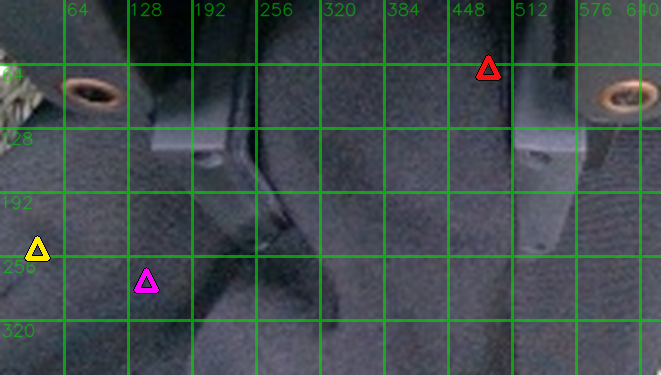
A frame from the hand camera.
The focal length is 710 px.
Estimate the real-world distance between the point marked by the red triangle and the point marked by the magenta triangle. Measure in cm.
6.9 centimeters
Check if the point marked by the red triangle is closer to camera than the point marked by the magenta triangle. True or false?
true
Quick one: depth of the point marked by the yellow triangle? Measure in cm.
12.2 centimeters
